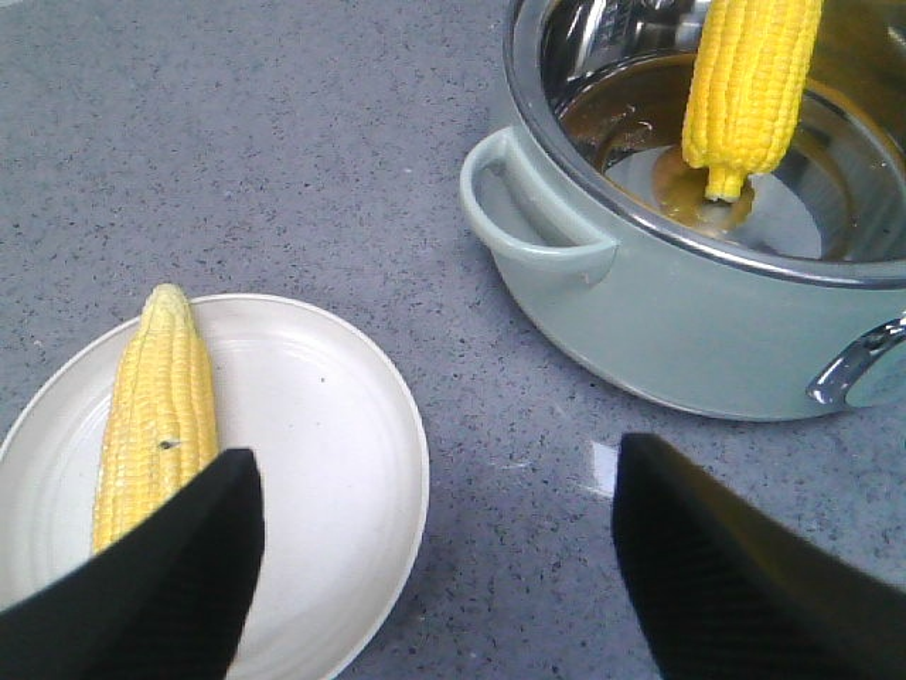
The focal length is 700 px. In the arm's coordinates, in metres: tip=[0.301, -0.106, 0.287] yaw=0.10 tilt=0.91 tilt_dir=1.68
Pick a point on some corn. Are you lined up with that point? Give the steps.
Corn: pixel (162, 428)
Where the gripper would land if it went straight down: (434, 634)
Gap right in the image ≈ -0.116 m
Gap up in the image ≈ 0.075 m
Image right, in the arm's axes = (cos(yaw), sin(yaw)) = (cos(0.10), sin(0.10)) = (0.995, 0.100)
Image up, in the arm's axes = (-sin(yaw), cos(yaw)) = (-0.100, 0.995)
Move = gap right × image right + gap up × image up = -0.116 × (0.995, 0.100) + 0.075 × (-0.100, 0.995) = (-0.123, 0.063) m
New position = tip + move = (0.301, -0.106) + (-0.123, 0.063) = (0.178, -0.043) m
Length of the move = √((-0.123)² + 0.063²) = 0.138 m
Lined up (within 0.02 m)? 0.138 ≥ 0.02, so no
